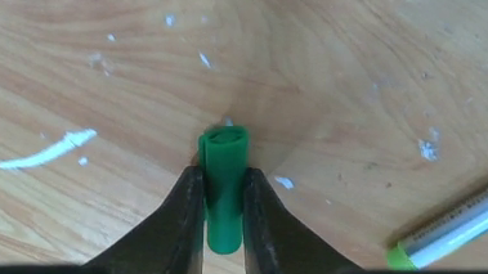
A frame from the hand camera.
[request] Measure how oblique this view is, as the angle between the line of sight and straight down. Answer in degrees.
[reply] About 34°.
